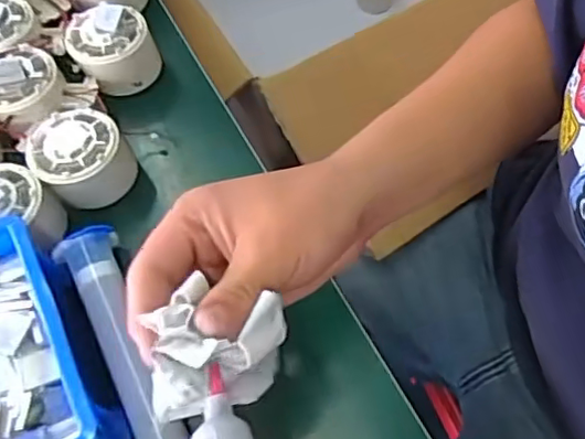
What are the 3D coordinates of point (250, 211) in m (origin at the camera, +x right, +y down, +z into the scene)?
(-0.020, -0.006, 0.332)

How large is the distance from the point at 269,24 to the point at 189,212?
0.787 m

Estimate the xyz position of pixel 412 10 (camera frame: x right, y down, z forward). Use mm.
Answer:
(121, -214, 602)

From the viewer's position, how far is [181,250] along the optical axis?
0.329 meters

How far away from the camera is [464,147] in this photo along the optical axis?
0.394 meters

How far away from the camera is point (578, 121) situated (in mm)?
313

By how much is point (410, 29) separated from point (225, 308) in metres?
0.417

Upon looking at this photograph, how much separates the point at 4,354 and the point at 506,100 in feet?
1.091

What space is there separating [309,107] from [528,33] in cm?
24.4

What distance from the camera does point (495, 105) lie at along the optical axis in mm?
402

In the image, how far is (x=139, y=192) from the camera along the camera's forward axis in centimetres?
50.0

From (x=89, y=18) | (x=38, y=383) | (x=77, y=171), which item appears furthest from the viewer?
(x=89, y=18)

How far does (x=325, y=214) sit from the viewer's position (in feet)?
1.113

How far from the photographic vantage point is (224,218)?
1.095ft

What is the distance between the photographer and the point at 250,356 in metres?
0.293

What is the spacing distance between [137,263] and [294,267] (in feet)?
0.239

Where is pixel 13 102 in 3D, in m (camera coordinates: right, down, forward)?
(-0.185, -0.084, 0.467)

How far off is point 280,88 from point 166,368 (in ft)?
1.206

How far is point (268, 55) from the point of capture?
1.092 meters

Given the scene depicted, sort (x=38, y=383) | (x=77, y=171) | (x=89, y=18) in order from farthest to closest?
1. (x=89, y=18)
2. (x=77, y=171)
3. (x=38, y=383)

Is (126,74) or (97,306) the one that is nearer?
(97,306)

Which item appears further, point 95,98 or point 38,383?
point 95,98
